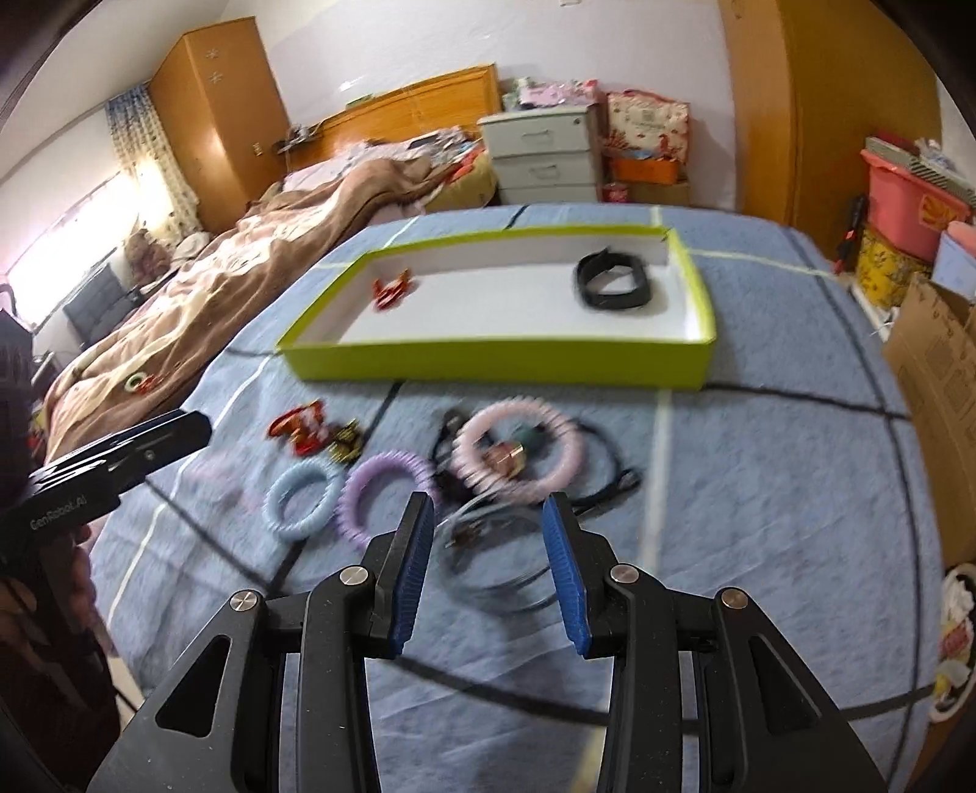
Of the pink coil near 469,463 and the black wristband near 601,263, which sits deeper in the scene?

black wristband

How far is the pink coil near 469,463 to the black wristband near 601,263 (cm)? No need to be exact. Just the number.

19

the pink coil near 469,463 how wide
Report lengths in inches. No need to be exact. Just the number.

2

